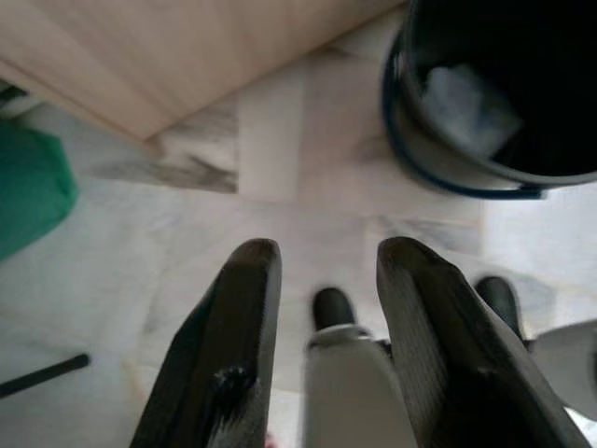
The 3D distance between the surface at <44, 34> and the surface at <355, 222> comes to 49.0 cm.
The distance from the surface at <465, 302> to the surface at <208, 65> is 51.8 cm.
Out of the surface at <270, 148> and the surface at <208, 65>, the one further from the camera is the surface at <270, 148>.
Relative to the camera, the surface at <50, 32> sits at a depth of 33.6 cm.
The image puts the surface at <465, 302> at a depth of 6.5 cm.
